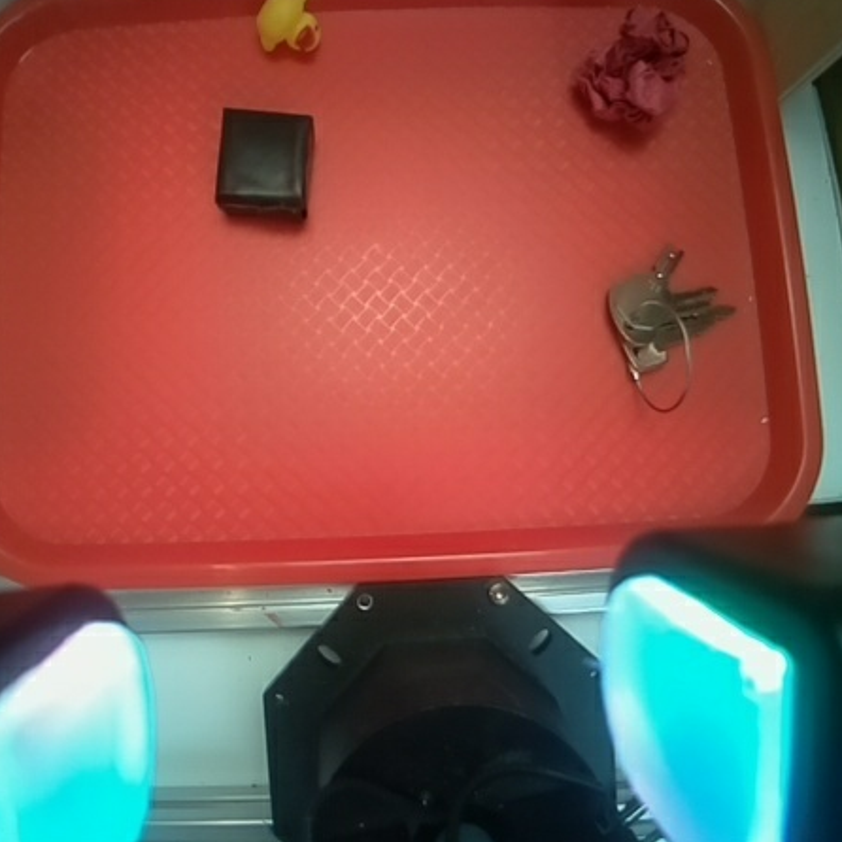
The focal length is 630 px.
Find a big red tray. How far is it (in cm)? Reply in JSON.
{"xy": [378, 454], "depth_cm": 29.5}
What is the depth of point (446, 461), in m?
0.29
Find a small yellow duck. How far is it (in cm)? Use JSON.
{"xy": [286, 19], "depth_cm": 29.6}
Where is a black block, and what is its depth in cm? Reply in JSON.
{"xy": [265, 157], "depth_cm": 28.4}
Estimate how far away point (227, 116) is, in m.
0.29
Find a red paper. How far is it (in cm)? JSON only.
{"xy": [635, 68], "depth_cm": 27.5}
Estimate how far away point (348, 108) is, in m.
0.31
